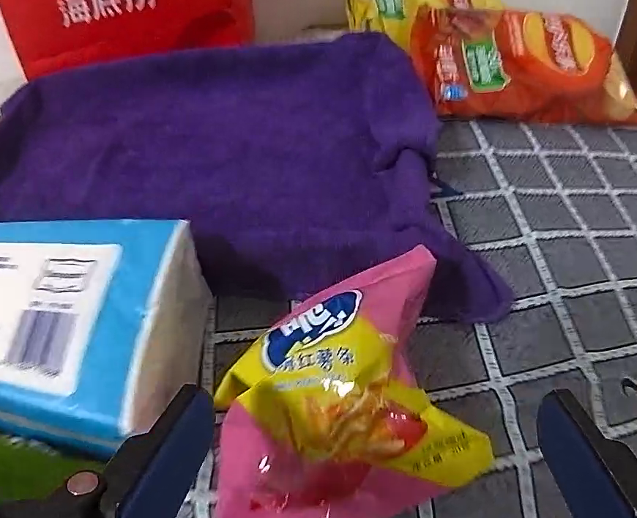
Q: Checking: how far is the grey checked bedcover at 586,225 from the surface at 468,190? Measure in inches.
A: Approx. 3.0 inches
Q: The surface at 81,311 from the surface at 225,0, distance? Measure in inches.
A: Approx. 11.4 inches
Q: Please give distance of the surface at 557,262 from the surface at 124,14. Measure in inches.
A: Approx. 14.9 inches
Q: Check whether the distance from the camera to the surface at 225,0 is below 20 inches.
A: Yes
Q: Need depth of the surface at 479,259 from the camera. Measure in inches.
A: Approx. 8.2 inches
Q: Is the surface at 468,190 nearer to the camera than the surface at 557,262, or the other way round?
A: The surface at 557,262
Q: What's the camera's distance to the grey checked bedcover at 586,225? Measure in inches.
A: Approx. 9.3 inches
